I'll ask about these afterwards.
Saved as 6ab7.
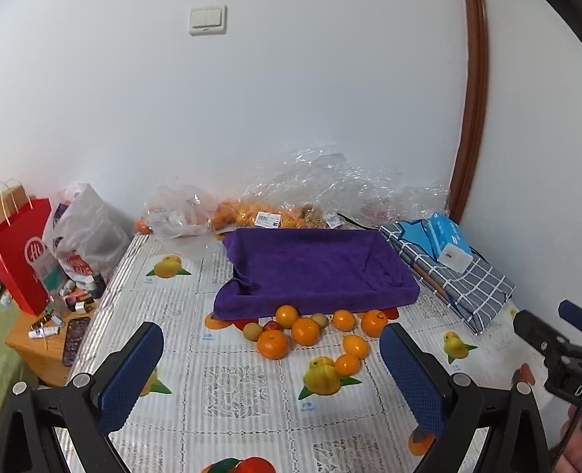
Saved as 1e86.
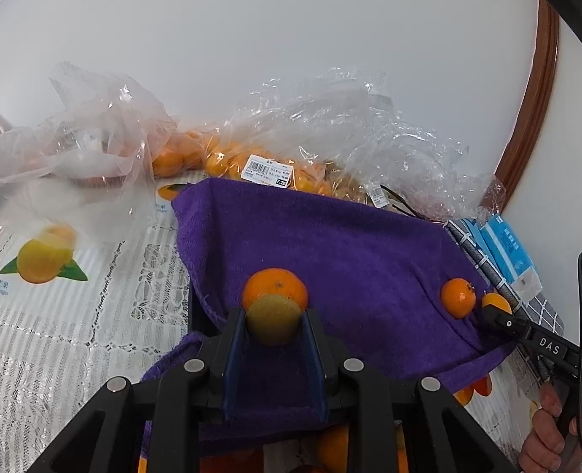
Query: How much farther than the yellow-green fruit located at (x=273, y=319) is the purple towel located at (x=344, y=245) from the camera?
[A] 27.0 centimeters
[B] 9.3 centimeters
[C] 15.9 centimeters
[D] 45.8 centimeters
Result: C
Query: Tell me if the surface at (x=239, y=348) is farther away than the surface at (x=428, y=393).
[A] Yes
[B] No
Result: A
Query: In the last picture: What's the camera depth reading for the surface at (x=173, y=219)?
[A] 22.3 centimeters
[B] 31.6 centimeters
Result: A
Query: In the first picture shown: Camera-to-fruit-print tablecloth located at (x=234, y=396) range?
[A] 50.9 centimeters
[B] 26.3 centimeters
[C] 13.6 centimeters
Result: B
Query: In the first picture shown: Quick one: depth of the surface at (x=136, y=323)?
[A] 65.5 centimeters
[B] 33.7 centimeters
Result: B
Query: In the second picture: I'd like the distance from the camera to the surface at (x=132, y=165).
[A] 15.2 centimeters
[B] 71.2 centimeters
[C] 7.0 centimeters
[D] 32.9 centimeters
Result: A
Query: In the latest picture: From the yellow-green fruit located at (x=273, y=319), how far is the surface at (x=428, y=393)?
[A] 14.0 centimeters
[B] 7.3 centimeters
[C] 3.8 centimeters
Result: B
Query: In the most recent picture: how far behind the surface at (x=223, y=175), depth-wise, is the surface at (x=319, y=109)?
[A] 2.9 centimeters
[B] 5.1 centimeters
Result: B
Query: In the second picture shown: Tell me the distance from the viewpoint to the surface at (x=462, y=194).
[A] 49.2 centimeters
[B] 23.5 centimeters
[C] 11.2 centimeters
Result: A
